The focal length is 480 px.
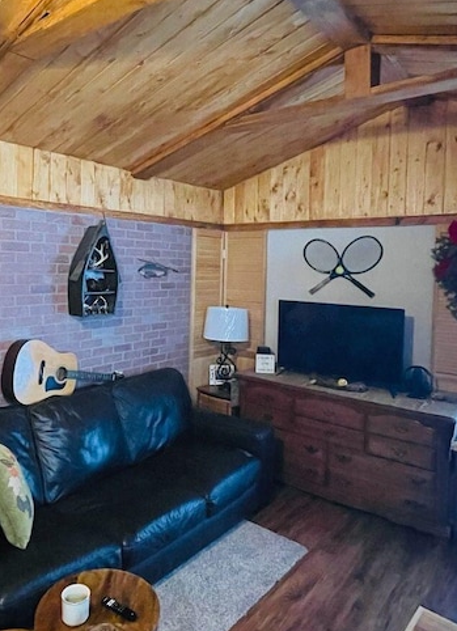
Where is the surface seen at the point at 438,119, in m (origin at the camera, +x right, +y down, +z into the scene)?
(1.52, -1.46, 3.58)

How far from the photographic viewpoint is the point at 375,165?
3854mm

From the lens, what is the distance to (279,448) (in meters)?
3.91

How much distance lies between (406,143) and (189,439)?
2.80 metres

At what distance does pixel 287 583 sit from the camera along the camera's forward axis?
2785mm

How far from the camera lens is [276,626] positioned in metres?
2.47

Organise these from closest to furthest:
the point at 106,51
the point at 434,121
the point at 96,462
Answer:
the point at 106,51, the point at 96,462, the point at 434,121

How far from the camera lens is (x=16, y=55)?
190 cm

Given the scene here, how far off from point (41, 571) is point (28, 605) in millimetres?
124

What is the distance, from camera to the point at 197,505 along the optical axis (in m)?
2.80

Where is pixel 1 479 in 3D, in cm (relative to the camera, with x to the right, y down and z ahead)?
(-107, 76, 220)

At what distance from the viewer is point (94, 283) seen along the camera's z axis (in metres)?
3.25

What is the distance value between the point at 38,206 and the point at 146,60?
1.20 metres

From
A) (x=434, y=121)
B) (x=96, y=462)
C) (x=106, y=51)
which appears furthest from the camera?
(x=434, y=121)

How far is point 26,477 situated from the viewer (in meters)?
2.59

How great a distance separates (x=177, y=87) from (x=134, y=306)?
1.76 meters

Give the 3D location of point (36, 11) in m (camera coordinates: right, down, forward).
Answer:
(-0.76, -1.21, 1.75)

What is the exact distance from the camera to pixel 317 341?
401cm

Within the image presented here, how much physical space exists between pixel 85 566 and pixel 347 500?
2085 millimetres

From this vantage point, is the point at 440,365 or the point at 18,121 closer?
the point at 18,121

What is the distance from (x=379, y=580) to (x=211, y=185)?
10.7ft

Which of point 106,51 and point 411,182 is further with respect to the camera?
point 411,182
